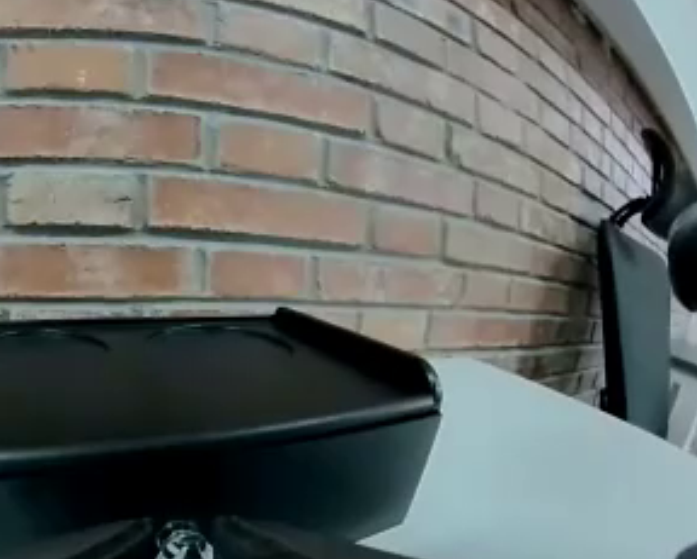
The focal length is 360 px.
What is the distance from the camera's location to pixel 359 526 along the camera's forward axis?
0.154 metres

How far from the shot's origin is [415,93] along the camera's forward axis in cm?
46.4

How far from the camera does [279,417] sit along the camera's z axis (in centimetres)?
12.7

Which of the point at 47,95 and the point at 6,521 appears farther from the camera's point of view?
the point at 47,95

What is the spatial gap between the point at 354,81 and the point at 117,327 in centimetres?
36.7

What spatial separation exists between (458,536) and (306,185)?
32.4 cm

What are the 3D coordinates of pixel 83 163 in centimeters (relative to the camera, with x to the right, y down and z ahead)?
(-21.0, -11.0, 25.0)

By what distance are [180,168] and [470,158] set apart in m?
0.394

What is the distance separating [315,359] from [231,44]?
0.311 m

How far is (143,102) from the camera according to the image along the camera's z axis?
0.277 metres

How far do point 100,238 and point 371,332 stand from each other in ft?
1.067

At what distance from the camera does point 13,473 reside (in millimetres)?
57

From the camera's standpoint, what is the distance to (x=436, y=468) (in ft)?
0.849

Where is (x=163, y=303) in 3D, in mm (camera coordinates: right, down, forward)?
(-166, 19, 305)

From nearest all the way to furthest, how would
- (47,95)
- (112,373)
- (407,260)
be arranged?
(112,373) → (47,95) → (407,260)

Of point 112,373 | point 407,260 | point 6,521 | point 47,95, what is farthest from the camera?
point 407,260

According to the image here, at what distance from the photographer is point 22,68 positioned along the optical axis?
20.9 cm

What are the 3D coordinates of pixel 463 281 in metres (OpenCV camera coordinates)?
(0.162, 0.002, 0.556)

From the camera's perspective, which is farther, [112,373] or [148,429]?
[112,373]

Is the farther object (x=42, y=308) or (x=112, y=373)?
(x=42, y=308)

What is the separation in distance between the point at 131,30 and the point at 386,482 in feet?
1.275

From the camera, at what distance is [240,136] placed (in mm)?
336

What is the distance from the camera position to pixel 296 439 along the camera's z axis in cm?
12.5
